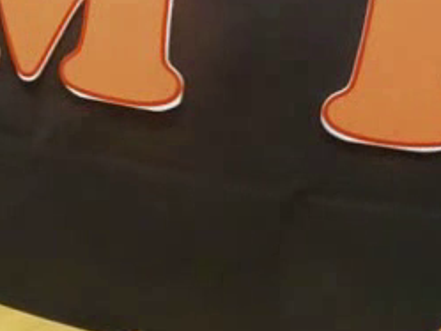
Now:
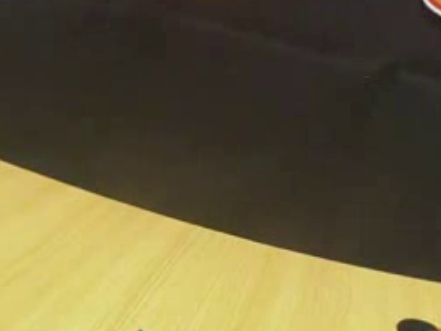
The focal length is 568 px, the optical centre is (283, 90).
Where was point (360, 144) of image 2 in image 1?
[279, 264]
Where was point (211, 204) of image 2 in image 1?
[144, 325]
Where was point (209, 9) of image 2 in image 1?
[120, 147]
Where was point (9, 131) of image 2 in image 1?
out of view
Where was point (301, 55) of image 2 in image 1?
[211, 184]
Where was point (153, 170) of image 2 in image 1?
[85, 296]
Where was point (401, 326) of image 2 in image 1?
out of view
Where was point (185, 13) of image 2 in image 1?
[96, 147]
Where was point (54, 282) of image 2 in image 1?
out of view
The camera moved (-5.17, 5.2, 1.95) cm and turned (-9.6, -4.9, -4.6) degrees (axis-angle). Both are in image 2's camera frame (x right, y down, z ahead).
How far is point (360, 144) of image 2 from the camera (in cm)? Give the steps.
In image 1: (279, 264)
Lens distortion: too large to triangulate
Depth by eye: about 64.1 cm
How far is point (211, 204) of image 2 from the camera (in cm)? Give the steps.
In image 1: (144, 325)
Lens distortion: too large to triangulate
Depth by eye: about 70.6 cm
